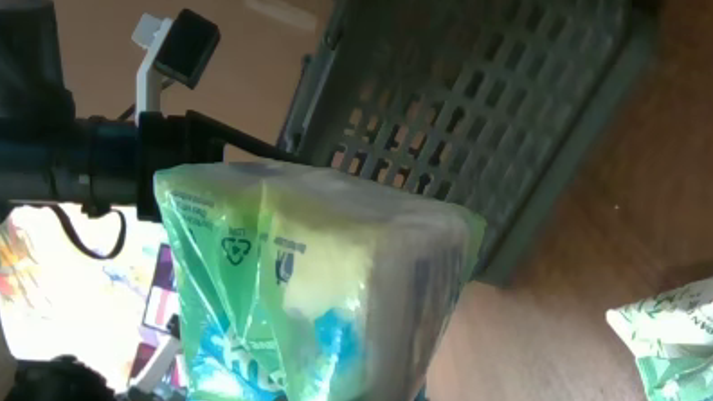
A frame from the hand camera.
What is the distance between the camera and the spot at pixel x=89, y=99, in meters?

0.93 m.

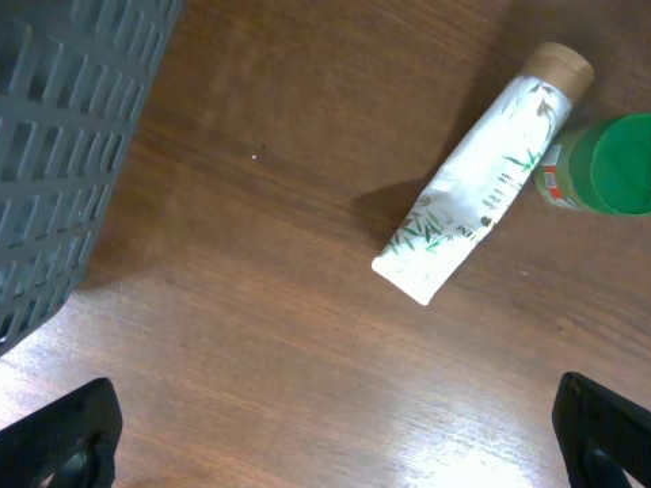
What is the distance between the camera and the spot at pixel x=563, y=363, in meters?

0.38 m.

